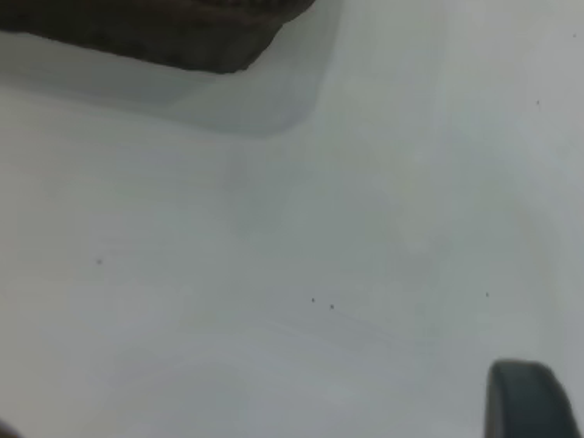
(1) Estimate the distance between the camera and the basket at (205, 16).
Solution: Around 17.0 inches.
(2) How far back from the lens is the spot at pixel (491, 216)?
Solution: 19.4 inches from the camera.
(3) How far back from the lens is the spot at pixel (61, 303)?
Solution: Roughly 18.0 inches.
